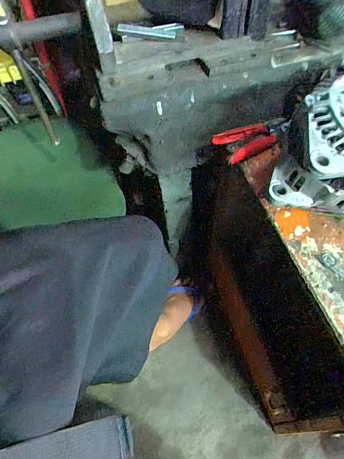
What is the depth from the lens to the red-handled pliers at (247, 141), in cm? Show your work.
Opposite edges: (215, 146), (289, 120)
Real span across the line of sight ≈ 11.8 cm
Span in the image = √((289 − 215)² + (146 − 120)²) = 78 px
Focal length ≈ 330 px
Distance from the camera = focal length × real span ÷ span in the image = 330 × 11.8 ÷ 78 = 49.9 cm
